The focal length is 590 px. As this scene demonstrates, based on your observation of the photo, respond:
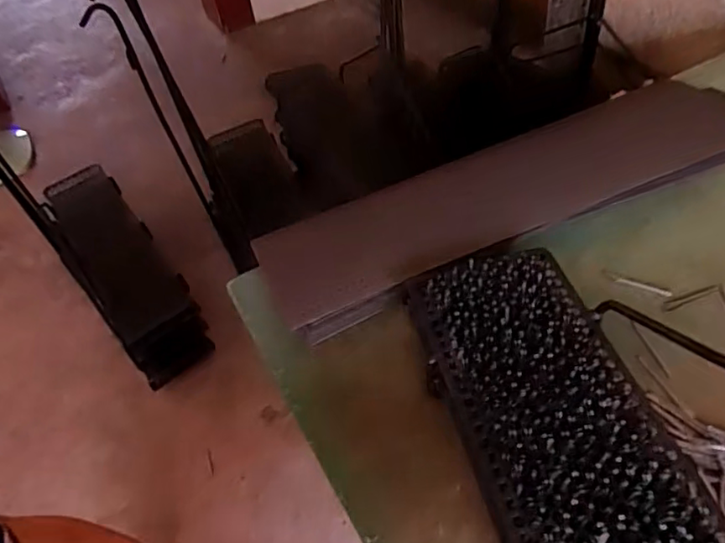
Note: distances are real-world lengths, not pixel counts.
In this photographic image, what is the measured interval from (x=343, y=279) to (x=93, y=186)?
3.251 ft

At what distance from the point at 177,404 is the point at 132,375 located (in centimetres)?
13.1

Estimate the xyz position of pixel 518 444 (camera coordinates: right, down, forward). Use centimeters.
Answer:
(11.4, 12.5, 43.0)

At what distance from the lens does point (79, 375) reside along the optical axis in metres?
1.304

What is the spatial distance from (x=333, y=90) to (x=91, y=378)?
82.7cm

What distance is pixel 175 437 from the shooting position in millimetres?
1234

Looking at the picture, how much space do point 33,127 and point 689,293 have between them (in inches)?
75.47

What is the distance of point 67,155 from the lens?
1.839m

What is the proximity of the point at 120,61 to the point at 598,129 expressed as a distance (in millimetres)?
2010

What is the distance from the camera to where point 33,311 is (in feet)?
4.612

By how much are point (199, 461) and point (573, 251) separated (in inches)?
34.75

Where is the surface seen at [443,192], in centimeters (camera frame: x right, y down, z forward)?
(9.4, -9.2, 67.7)

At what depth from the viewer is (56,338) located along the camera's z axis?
1.354m

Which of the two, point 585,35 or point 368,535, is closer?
point 368,535

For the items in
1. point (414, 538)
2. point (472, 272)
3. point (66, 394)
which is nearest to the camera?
point (414, 538)

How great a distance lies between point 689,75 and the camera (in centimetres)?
88.8

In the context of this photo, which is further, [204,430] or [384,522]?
[204,430]

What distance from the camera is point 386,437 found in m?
0.541

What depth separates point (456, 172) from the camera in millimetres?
699

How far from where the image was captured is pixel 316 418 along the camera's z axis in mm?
550

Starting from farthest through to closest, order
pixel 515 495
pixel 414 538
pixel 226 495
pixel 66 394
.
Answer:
pixel 66 394, pixel 226 495, pixel 414 538, pixel 515 495

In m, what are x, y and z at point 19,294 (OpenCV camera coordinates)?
(-0.824, 0.053, 1.453)

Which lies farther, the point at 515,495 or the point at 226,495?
the point at 226,495
